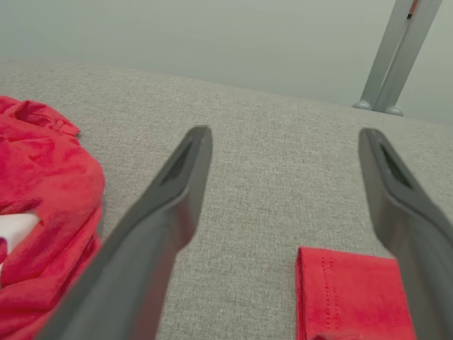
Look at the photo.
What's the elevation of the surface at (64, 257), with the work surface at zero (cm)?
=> 1.9
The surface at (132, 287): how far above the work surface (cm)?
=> 12.3
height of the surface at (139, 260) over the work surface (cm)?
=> 12.4
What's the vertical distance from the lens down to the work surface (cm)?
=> 18.4
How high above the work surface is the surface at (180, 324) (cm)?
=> 0.0
